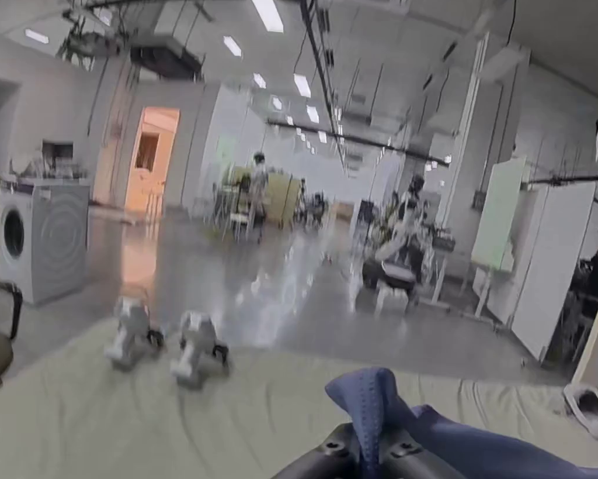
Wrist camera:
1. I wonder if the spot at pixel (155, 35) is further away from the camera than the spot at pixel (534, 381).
Yes.
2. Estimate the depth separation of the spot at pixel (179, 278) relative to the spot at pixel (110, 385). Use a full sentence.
The spot at pixel (179, 278) is farther from the camera than the spot at pixel (110, 385) by 2.59 m.
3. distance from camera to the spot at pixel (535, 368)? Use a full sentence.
In this image, the depth of the spot at pixel (535, 368) is roughly 2.34 m.
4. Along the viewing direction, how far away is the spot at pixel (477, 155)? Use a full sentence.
The spot at pixel (477, 155) lies at roughly 5.57 m from the camera.
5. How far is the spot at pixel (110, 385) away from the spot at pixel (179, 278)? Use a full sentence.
The real-world distance between the spot at pixel (110, 385) and the spot at pixel (179, 278) is approximately 2.69 m.
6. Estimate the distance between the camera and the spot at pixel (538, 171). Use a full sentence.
The spot at pixel (538, 171) appears at a camera distance of 5.75 m.
